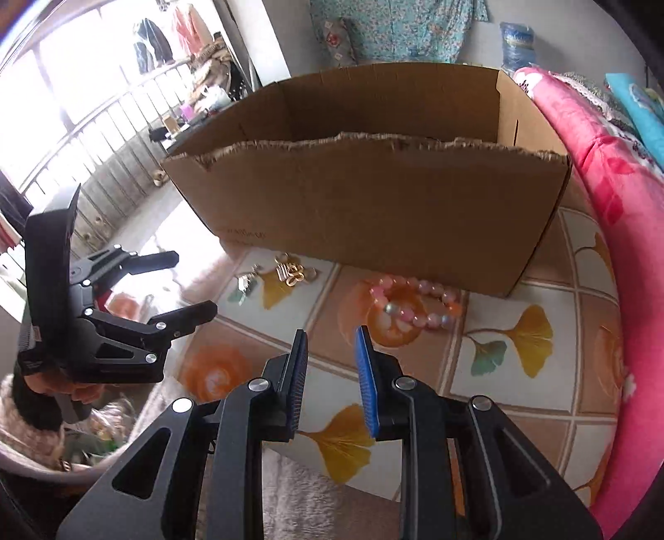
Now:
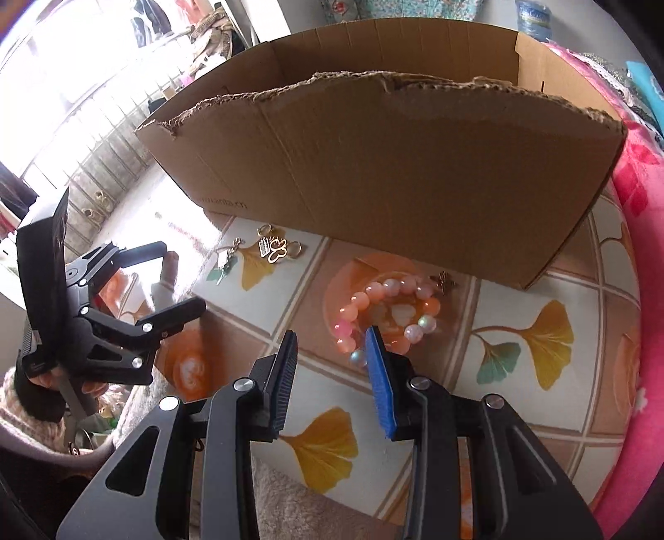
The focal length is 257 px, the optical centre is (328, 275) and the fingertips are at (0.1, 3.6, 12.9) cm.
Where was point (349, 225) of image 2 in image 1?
[357, 253]
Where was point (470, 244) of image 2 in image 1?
[455, 262]
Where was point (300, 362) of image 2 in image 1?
[319, 366]
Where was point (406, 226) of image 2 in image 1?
[403, 251]
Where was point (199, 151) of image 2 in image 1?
[225, 186]
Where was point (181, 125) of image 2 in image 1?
[215, 162]
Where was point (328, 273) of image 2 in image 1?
[341, 293]
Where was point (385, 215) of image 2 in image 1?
[385, 243]
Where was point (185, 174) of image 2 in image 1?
[207, 205]
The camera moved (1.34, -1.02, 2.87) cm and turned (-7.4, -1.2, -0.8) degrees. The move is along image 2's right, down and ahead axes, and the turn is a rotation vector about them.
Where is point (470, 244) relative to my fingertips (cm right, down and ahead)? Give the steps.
Match in image 1: (455, 262)
Lens distortion: too large to triangulate
Depth by eye ≈ 11.2 cm
Right of the camera ≈ 7.0 cm
Down from the camera ≈ -1.6 cm
Offset = (right, down, depth) - fingertips = (7.0, -1.6, 11.2) - (0.1, 3.6, 12.9) = (6.9, -5.2, -1.7) cm
Would the fingertips close on that exact spot? no
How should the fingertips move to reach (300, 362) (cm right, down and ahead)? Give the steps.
Match in image 1: (319, 366)
Lens distortion: small
With the camera's turn undone = (319, 366) rotated by (7.4, 1.2, 0.8) degrees = (324, 330)
Shift in y = 330 - 362 = -32 px
Pixels from centre = 330 - 275 = 55 px
Depth = (focal length * move down - pixels from centre * move ahead) / shift = (257 * (-1.02) - 55 * 2.87) / (-32) = (-262.14 - 157.85) / (-32) = -419.99 / (-32) = 13.1 cm
Right of the camera ≈ -1.5 cm
Down from the camera ≈ 4.6 cm
Offset = (right, down, depth) - fingertips = (-1.5, 4.6, 13.1) - (0.1, 3.6, 12.9) = (-1.6, 1.0, 0.2) cm
Would the fingertips close on that exact spot? yes
